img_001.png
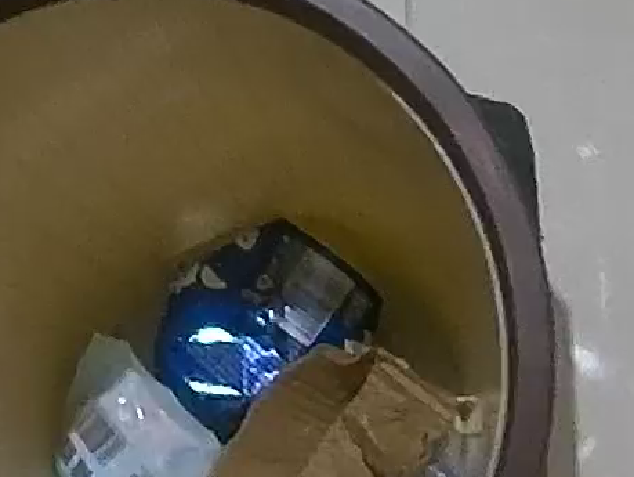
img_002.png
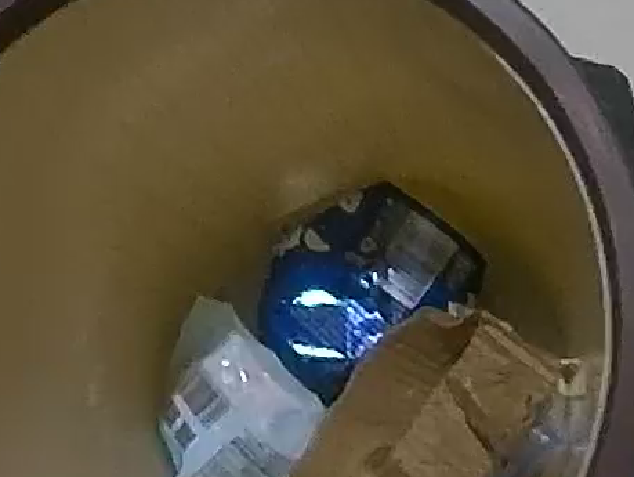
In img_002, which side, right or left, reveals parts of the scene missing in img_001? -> left
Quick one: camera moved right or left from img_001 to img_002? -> left
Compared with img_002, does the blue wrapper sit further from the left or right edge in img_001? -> right
